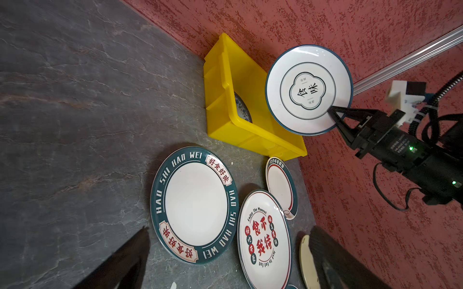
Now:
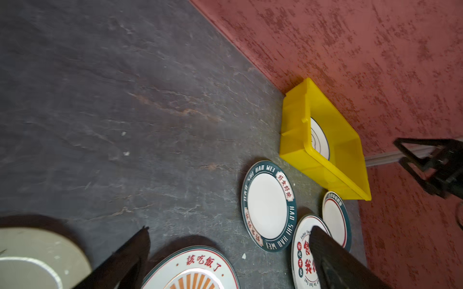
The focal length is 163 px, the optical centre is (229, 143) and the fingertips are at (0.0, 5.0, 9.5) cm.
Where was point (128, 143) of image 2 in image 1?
out of view
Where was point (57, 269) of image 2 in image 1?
out of view
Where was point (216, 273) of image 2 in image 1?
out of view
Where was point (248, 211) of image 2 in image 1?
[168, 225]
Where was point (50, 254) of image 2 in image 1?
out of view
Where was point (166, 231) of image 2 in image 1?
out of view
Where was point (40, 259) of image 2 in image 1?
out of view
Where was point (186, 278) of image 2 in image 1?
out of view
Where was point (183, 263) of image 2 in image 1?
out of view
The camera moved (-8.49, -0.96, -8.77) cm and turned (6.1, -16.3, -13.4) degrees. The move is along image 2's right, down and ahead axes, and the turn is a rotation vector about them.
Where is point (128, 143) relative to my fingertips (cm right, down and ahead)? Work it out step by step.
Same point in image 1: out of view, so can't triangulate
Estimated depth ≈ 24.6 cm
Right of the camera = (x - centre x) × depth / focal length = (128 - 229) × 24.6 / 163 = -15.2 cm
Down from the camera = (y - centre y) × depth / focal length = (143 - 143) × 24.6 / 163 = 0.0 cm
Offset = (right, down, depth) - fingertips = (-15.2, 0.0, 24.6) - (0.0, 5.0, 9.5) = (-15.2, -5.0, 15.1) cm
Between the fingers? no
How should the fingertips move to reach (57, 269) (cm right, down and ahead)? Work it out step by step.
Same point in image 1: out of view, so can't triangulate
Estimated depth ≈ 16.9 cm
Right of the camera ≈ -18.0 cm
Down from the camera ≈ 12.4 cm
Offset = (right, down, depth) - fingertips = (-18.0, 12.4, 16.9) - (0.0, 5.0, 9.5) = (-18.0, 7.4, 7.4) cm
Between the fingers? no
